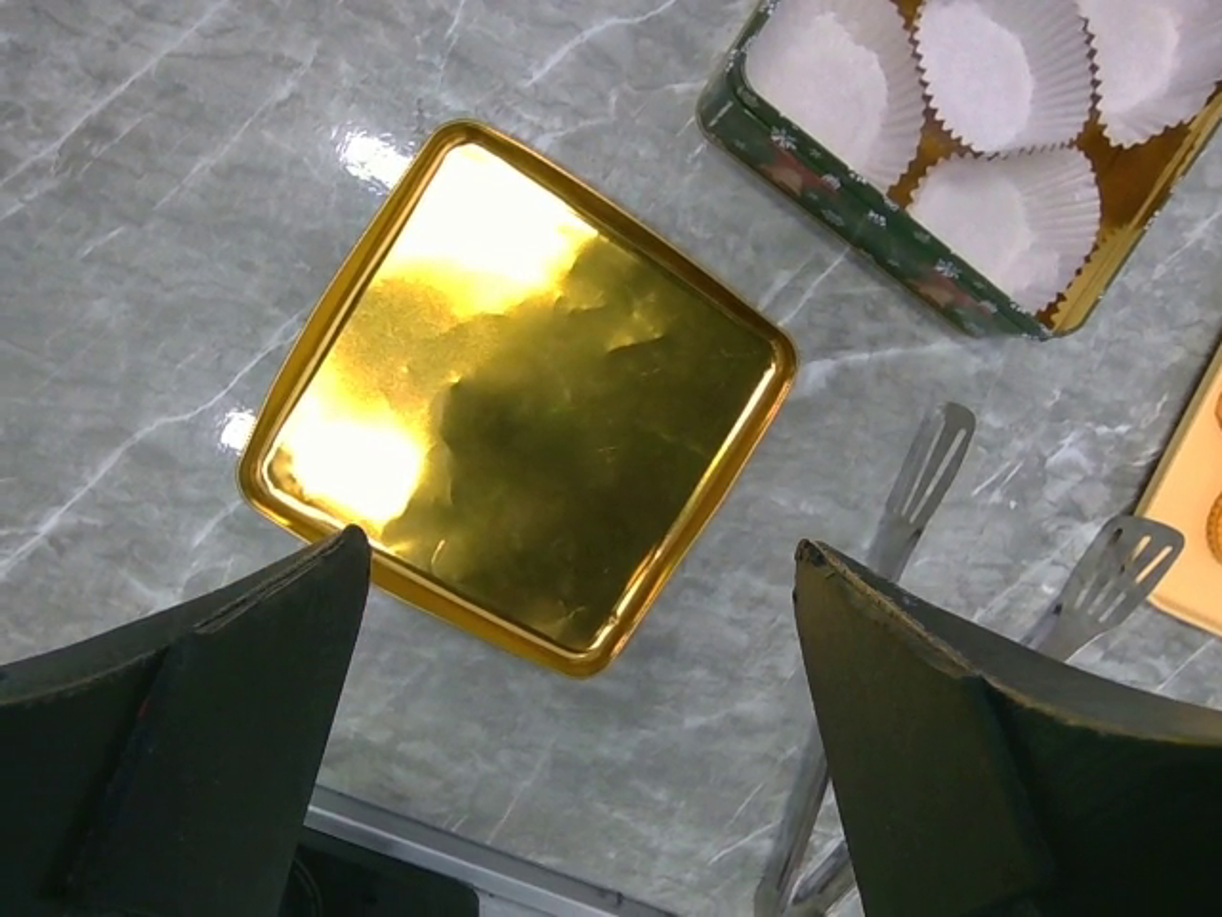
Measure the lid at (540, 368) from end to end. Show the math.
Actual span ≈ 18.4 cm
Edges: (395, 595), (636, 221)
Span in the image = √((636 − 395)² + (595 − 221)²) = 445 px
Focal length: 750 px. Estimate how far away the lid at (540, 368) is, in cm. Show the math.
Depth = focal length × actual span ÷ span in the image = 750 × 18.4 ÷ 445 = 31.0 cm
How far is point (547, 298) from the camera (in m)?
0.308
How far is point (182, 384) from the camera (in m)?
0.294
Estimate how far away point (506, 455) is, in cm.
31.7
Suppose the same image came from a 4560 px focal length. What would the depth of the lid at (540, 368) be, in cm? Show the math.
Depth = focal length × actual span ÷ span in the image = 4560 × 18.4 ÷ 445 = 188.5 cm
